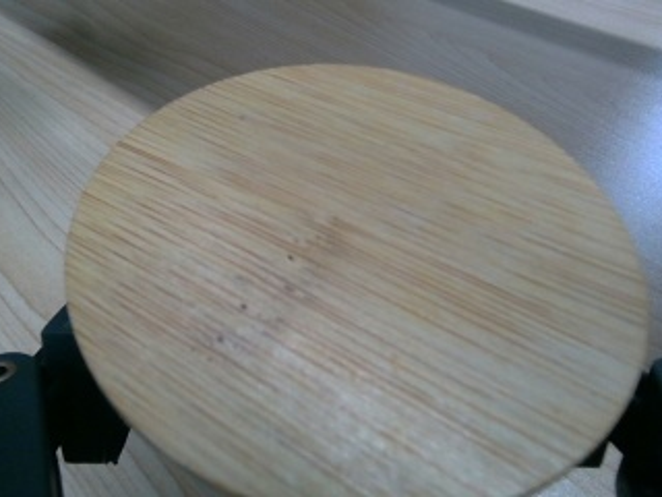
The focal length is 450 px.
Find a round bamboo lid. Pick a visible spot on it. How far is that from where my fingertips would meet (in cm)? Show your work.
Where the fingertips would meet: at (307, 274), depth ≈ 11.2 cm
Round bamboo lid: at (352, 270), depth ≈ 6.6 cm
Forward = object depth - fingertip depth = 6.6 - 11.2 = -4.6 cm
Right of the fingertips ≈ 0.3 cm
Down from the fingertips ≈ -0.3 cm
Straight-line distance = √(forward² + right² + down²) = √((-4.6)² + 0.3² + (-0.3)²) = 4.6 cm
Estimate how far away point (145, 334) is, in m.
0.06
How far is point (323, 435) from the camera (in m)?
0.05
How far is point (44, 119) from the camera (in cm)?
20.8
